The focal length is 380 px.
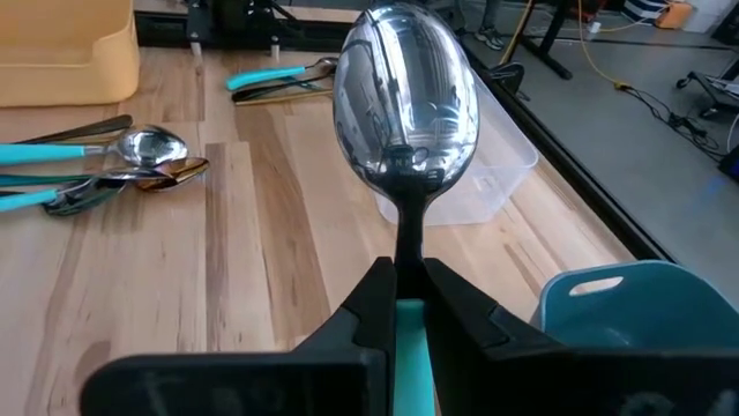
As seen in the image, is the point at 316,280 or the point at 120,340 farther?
the point at 316,280

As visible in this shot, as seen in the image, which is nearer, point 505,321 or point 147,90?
point 505,321

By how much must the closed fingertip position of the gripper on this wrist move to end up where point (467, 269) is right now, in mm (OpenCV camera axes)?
(70, 37, 227)

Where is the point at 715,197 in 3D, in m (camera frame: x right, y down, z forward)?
(1.888, -0.058, 2.073)

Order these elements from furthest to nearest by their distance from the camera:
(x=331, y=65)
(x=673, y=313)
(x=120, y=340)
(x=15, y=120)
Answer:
(x=331, y=65), (x=15, y=120), (x=673, y=313), (x=120, y=340)

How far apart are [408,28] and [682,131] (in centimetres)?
328.9

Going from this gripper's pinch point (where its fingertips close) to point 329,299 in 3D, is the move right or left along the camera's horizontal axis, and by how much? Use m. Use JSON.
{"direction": "left", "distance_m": 0.047}

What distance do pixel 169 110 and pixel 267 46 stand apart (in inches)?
7.56

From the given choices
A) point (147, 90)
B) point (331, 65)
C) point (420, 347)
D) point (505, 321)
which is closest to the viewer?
point (505, 321)

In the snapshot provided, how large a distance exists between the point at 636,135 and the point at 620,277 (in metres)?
2.640

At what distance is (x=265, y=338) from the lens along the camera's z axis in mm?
262

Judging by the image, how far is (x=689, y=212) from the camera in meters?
1.933

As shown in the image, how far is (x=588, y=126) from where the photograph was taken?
2371 millimetres

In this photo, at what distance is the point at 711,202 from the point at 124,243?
267.2cm

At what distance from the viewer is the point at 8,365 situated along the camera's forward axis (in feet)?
0.731

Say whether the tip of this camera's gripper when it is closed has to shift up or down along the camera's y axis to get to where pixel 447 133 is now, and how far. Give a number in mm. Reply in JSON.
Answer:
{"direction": "up", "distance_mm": 37}

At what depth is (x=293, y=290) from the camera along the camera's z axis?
0.291 m

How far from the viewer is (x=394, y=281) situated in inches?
3.47

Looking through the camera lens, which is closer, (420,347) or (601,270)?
(420,347)

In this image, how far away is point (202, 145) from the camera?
0.386 m

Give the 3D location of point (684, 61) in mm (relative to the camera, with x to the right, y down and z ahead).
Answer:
(2996, -1419, 3622)

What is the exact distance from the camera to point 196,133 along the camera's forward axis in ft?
1.304

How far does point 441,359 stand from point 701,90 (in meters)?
4.249

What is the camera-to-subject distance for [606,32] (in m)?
3.759

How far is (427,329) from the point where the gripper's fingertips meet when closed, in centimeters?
2.2

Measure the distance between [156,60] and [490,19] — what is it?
3.063m

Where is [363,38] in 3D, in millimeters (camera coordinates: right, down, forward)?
(-4, -45, 101)
